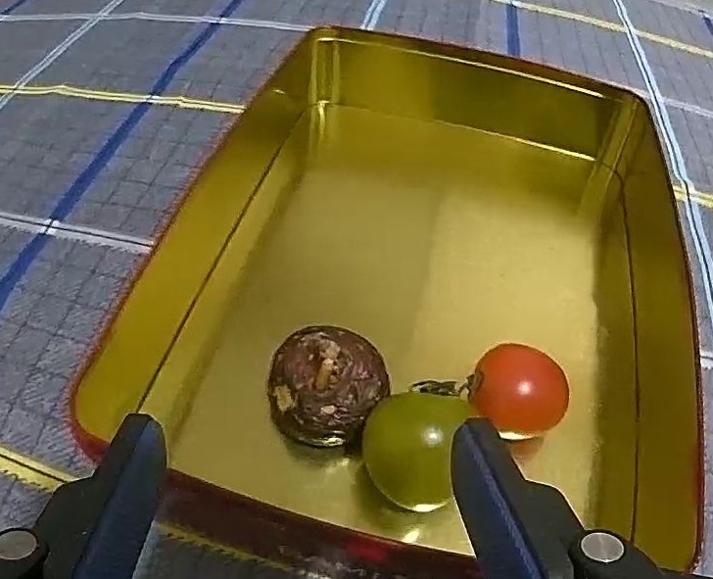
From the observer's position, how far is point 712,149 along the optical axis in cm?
32.9

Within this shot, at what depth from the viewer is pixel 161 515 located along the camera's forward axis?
0.174 m

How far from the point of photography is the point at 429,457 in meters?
0.164

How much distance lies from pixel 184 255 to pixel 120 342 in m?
0.046

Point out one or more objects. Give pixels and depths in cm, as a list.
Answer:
- green tomato (416, 452): 16.5 cm
- gold tin (681, 293): 18.9 cm
- red tomato (521, 391): 18.3 cm
- brown mottled fruit (328, 398): 18.2 cm

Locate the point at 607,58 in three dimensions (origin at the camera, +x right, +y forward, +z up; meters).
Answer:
(0.188, 0.393, 0.167)

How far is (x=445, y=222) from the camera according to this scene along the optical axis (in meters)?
0.266

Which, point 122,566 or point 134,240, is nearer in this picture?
point 122,566

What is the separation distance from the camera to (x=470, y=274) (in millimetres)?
247

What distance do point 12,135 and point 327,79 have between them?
0.183m

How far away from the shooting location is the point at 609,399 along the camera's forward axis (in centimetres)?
21.3

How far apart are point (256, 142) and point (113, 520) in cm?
19.4

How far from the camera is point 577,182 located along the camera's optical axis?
291 mm

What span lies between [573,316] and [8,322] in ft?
0.762

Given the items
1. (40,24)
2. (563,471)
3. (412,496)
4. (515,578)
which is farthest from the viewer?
(40,24)

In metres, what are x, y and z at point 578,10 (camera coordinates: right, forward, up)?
(0.192, 0.447, 0.233)

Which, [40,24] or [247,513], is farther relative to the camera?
[40,24]

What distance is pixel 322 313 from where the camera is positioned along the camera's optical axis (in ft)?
0.753
